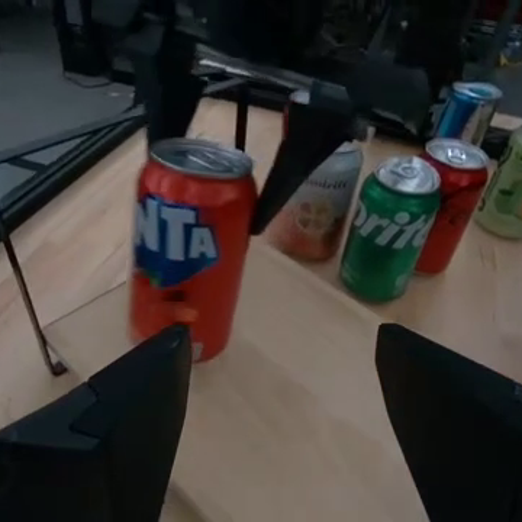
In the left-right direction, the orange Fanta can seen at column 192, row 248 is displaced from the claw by 38 mm to the left.
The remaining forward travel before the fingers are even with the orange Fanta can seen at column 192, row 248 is 133 mm.
